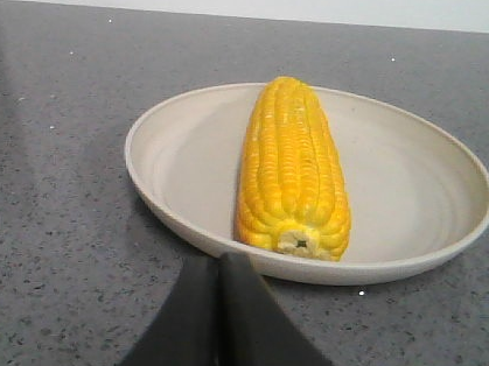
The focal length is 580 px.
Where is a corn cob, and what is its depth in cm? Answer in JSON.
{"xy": [293, 205], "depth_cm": 23.8}
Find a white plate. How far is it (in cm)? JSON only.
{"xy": [420, 191], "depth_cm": 32.5}
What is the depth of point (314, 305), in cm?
25.1
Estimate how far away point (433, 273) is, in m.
0.28
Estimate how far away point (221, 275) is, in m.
0.11
